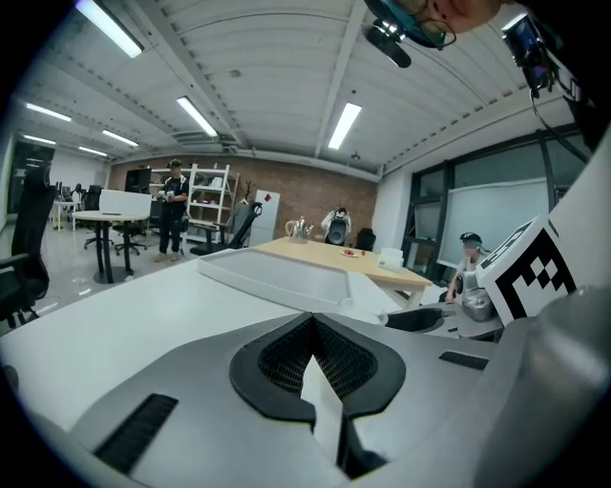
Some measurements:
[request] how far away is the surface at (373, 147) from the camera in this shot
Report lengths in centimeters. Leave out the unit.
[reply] 261.2
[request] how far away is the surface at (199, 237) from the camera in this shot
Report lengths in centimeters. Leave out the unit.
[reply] 322.9
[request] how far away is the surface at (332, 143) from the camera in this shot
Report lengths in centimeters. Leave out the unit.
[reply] 232.3
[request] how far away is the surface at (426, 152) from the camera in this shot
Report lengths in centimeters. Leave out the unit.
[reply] 186.5
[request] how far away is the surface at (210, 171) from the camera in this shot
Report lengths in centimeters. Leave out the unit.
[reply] 275.8
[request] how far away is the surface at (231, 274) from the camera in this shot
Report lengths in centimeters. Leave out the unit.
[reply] 28.0
